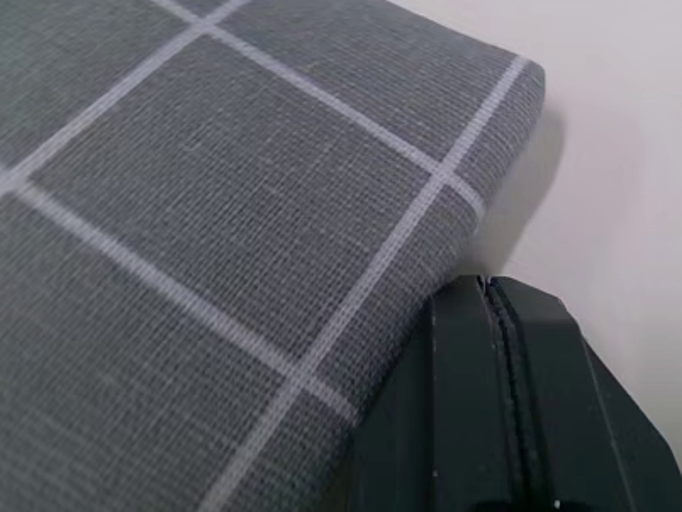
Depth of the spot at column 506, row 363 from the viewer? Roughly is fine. 68 millimetres.
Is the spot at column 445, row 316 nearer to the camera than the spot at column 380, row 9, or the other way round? The spot at column 445, row 316.
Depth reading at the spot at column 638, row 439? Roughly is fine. 60 millimetres.
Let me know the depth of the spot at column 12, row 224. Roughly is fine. 80 millimetres.
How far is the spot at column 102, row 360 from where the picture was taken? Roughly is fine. 74 millimetres.
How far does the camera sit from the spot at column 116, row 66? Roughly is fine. 93 millimetres.
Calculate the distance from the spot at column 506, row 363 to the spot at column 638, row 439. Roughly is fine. 15 millimetres.
